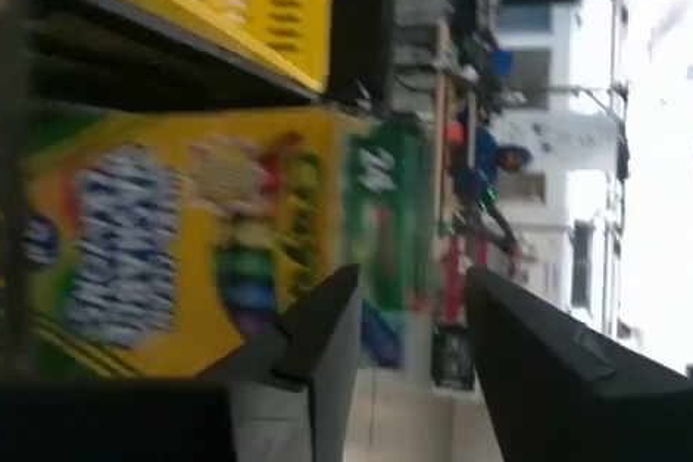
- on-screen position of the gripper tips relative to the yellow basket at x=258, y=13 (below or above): below
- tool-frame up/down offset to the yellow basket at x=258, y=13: 60 mm up
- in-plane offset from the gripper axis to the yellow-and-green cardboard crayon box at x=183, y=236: 65 mm left, 0 mm up
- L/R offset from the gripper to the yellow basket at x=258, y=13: 69 mm left
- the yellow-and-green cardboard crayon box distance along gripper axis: 25 mm
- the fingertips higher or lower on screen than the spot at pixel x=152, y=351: higher
